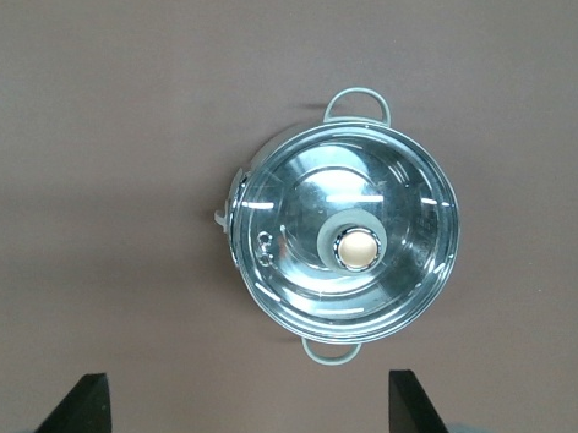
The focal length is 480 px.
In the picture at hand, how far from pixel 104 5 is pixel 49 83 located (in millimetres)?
118

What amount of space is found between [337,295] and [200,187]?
222mm

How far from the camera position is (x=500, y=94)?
0.616 meters

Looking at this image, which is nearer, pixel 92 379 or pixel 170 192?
pixel 92 379

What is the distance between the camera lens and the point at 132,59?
1.900 ft

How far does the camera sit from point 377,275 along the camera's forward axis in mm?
594

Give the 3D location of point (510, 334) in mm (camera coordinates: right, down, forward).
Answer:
(313, 167, 676)

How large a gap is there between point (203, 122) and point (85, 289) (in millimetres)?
272

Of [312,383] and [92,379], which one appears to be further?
[312,383]

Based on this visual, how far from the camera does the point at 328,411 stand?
0.680 metres

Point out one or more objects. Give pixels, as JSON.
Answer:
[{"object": "glass lid", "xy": [344, 231]}]

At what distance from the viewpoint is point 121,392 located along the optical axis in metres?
0.654

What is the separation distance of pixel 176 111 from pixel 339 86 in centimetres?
20.9

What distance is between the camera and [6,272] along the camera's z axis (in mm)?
616

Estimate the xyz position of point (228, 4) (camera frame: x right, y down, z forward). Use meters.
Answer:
(-0.075, -0.262, 0.575)

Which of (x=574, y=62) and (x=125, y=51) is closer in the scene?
(x=125, y=51)

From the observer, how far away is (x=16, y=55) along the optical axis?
1.869 ft

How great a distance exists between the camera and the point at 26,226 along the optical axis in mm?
607
